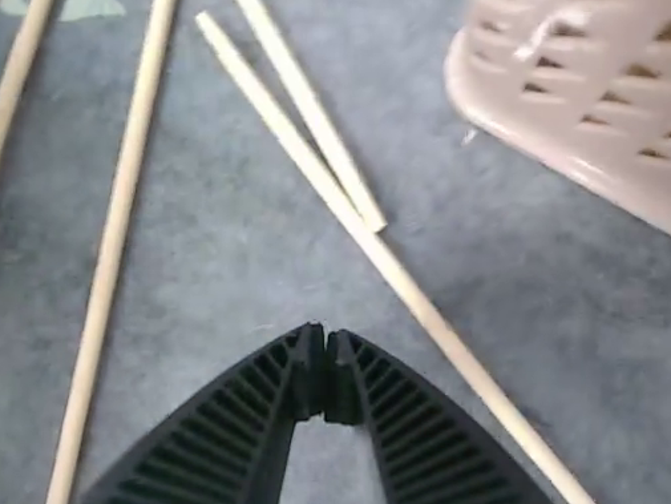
[INFO] distance camera to point (300, 169): 185 millimetres
[INFO] point (385, 394) z distance from camera: 107 millimetres
[INFO] point (427, 49) camera distance: 182 millimetres
[INFO] viewer distance to point (25, 141): 199 millimetres
[INFO] Distance (point (427, 49), point (186, 148)): 81 millimetres
[INFO] point (431, 185) z distance from camera: 178 millimetres
[INFO] sensor-to-point (186, 148) distance: 191 millimetres
